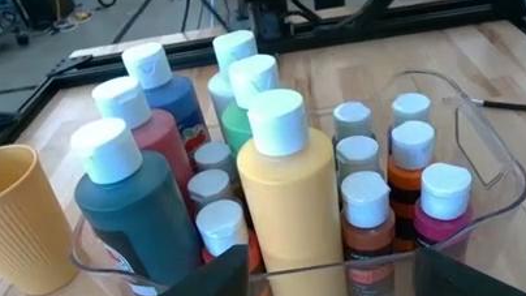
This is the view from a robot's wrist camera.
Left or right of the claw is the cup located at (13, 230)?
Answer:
left
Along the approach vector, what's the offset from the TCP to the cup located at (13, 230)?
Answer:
17.8 centimetres
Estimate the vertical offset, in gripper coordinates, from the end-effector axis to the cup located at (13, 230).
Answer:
down: 7.5 centimetres
